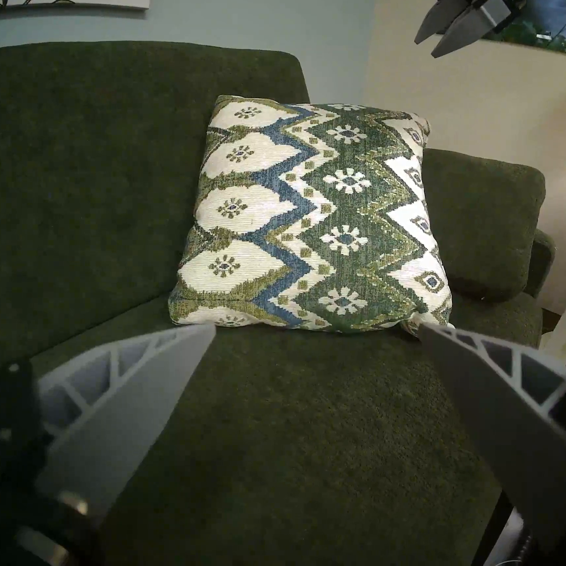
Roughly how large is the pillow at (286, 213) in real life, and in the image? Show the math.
Real span ≈ 33.6 cm
Opposite edges: (195, 209), (428, 220)
Apparent span = √((428 - 195)² + (220 - 209)²) = 233 px
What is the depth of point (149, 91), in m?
0.494
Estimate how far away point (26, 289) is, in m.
0.362
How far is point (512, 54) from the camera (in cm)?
122.6
